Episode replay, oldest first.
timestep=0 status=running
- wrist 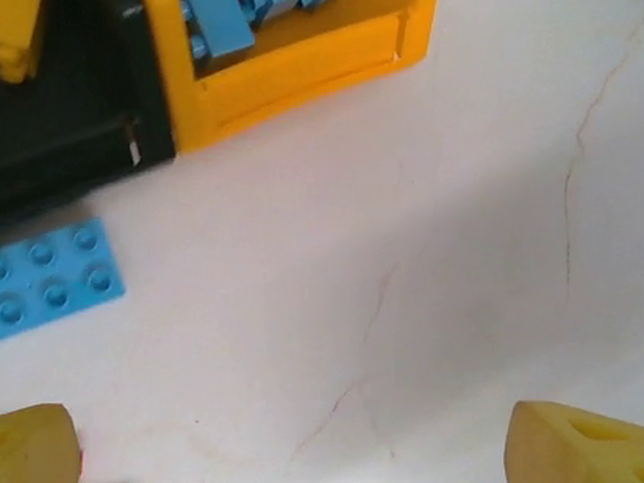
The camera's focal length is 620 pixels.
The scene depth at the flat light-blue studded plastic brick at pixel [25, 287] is 21.4 cm.
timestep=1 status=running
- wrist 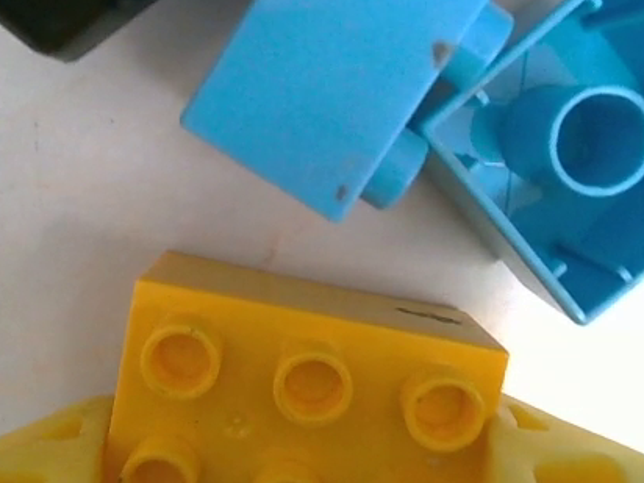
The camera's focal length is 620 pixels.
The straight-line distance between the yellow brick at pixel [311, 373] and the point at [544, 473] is 2.9 cm.
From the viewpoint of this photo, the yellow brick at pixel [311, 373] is 7.5 cm away.
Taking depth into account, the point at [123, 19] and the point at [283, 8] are 1.7 cm apart.
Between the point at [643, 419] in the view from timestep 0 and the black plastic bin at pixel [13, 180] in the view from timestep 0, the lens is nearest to the black plastic bin at pixel [13, 180] in the view from timestep 0.
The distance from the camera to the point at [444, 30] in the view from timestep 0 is 31.2 cm.
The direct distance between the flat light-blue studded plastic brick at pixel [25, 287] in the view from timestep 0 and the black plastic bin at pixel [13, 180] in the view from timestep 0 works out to 4.0 cm.
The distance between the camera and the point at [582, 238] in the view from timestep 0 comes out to 32.8 cm.
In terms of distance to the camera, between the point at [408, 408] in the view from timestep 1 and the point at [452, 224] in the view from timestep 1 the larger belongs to the point at [452, 224] in the view from timestep 1.
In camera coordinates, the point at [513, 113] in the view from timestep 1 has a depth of 8.3 cm.
